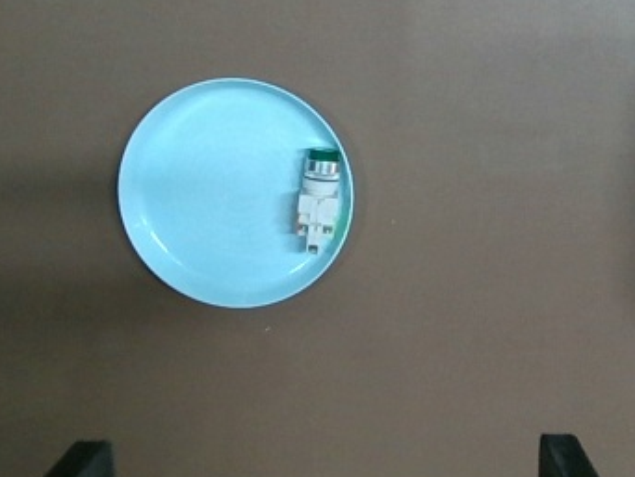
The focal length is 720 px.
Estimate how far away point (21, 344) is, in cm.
60.5
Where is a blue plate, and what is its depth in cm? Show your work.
Position in the image: (210, 173)
Edges: (119, 193), (353, 193)
Size in the image = 353 - 119 = 234 px
Real size: about 18.6 cm
Distance from the camera = focal length * real size / size in the image = 720 * 18.6 / 234 = 57.2 cm
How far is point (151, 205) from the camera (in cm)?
58.1
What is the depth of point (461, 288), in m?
0.601
